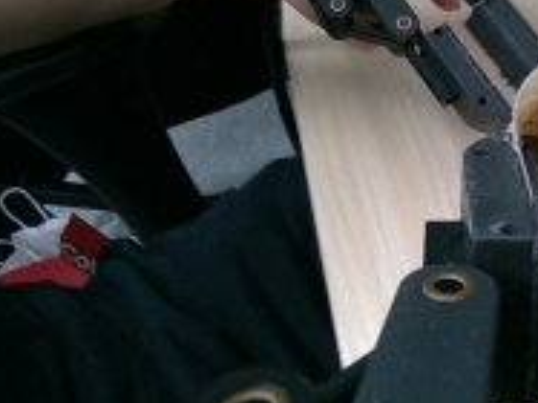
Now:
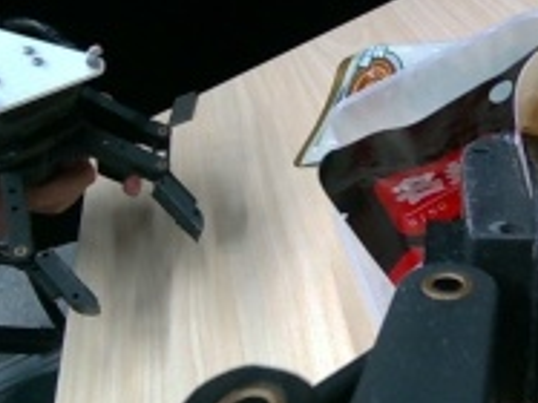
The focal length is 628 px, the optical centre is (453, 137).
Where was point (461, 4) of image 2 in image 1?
out of view
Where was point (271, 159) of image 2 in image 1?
out of view
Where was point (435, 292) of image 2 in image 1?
on the gripper
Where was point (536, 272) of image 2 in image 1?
on the gripper
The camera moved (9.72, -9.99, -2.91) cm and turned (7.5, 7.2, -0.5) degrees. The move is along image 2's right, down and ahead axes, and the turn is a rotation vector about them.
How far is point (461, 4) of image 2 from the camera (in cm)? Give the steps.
In image 1: out of view, so can't triangulate
Depth ≈ 53.7 cm
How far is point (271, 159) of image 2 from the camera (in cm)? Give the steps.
In image 1: out of view, so can't triangulate
Depth ≈ 44.6 cm
